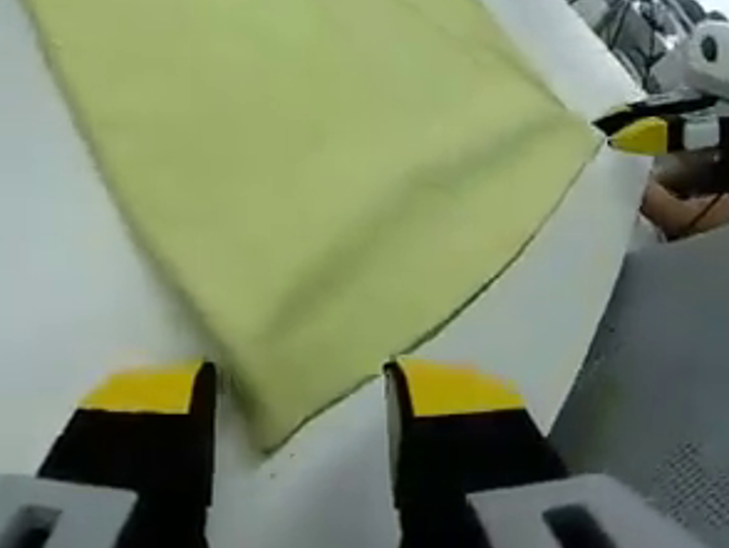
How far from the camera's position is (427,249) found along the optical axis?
0.673 ft

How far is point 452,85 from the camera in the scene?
28.8 centimetres

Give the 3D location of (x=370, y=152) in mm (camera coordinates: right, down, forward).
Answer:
(3, -50, 212)

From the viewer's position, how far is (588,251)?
295 millimetres

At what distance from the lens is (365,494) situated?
0.471 feet

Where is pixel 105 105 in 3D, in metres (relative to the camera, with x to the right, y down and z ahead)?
(-0.082, -0.051, 0.144)

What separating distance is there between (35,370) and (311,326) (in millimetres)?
80

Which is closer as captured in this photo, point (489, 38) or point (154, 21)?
point (154, 21)

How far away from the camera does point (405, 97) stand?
9.84 inches

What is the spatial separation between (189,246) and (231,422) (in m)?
0.051

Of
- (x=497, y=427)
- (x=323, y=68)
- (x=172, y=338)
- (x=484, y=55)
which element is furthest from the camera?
(x=484, y=55)

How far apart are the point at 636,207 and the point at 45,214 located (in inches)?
16.12

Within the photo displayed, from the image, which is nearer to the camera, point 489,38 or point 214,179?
point 214,179

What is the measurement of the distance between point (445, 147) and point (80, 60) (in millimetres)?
170

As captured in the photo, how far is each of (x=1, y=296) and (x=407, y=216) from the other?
14.8 cm

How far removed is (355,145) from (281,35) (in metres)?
0.063

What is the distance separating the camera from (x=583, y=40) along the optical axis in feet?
1.988

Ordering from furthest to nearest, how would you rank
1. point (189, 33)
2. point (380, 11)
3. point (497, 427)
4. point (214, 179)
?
point (380, 11) → point (189, 33) → point (214, 179) → point (497, 427)

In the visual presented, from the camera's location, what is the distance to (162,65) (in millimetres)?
165

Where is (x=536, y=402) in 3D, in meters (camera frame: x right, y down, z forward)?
(0.071, 0.056, 0.205)

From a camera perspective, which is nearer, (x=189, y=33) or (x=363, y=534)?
(x=363, y=534)

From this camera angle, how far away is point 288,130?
0.189 meters

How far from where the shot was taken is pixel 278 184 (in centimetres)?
17.4
